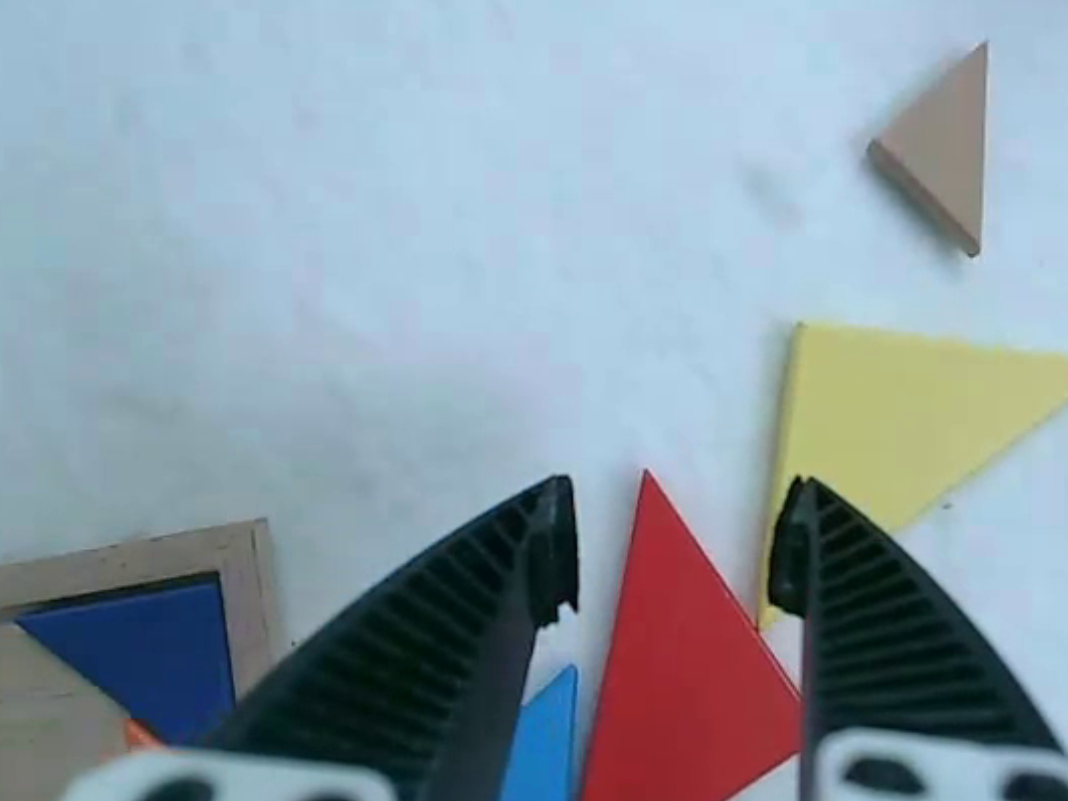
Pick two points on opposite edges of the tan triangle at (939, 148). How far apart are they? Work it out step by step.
Physical size ~ 2.5 cm
Edge pixels: (867, 146), (986, 150)
Apparent size = sqrt((986 - 867)**2 + (150 - 146)**2) = 119 px
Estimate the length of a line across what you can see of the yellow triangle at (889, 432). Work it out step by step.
Physical size ~ 4.9 cm
Edge pixels: (809, 322), (941, 504)
Apparent size = sqrt((941 - 809)**2 + (504 - 322)**2) = 225 px
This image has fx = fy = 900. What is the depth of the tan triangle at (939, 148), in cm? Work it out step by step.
Depth = focal length * physical size / apparent size = 900 * 2.5 / 119 = 18.9 cm
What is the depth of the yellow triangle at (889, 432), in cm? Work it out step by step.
Depth = focal length * physical size / apparent size = 900 * 4.9 / 225 = 19.6 cm
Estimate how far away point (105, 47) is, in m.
0.216
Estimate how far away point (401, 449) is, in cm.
21.0
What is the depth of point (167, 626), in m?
0.205
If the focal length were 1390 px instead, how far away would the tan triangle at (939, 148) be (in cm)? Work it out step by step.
Depth = focal length * physical size / apparent size = 1390 * 2.5 / 119 = 29.2 cm
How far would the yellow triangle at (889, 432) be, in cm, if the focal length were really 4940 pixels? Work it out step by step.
Depth = focal length * physical size / apparent size = 4940 * 4.9 / 225 = 107.6 cm
